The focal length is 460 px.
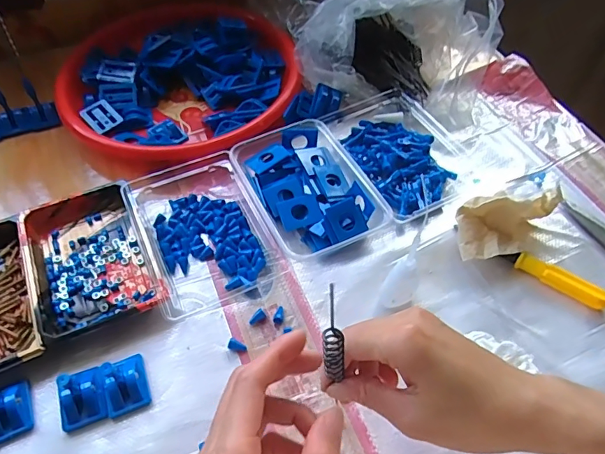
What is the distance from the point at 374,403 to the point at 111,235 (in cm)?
32.2

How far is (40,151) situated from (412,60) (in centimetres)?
49.5

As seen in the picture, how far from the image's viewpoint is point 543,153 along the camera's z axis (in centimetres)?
54.0

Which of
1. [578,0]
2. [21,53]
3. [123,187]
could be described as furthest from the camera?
[578,0]

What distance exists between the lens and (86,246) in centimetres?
46.6

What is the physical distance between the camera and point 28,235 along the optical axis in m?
0.455

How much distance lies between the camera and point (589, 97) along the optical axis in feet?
5.018

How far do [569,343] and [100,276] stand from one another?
1.415 feet

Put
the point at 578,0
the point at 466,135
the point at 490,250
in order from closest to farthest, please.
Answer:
the point at 490,250 < the point at 466,135 < the point at 578,0

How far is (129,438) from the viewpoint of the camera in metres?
0.361

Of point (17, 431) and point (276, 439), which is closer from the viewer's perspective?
point (276, 439)

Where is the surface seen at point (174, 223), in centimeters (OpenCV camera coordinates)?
(-13.3, -0.4, 47.8)

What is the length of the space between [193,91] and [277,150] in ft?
0.578

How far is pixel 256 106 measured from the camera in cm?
55.4

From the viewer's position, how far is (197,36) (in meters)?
0.619

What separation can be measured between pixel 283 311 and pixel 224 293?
0.194 ft

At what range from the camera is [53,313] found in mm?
418

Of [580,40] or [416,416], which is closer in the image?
[416,416]

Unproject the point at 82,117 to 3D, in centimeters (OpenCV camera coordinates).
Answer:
(-26.6, -13.2, 55.9)

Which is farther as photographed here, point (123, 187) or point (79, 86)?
point (79, 86)

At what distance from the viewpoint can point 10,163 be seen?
0.560m

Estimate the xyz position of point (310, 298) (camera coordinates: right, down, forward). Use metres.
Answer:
(0.007, 0.067, 0.430)

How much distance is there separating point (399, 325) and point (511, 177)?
318mm
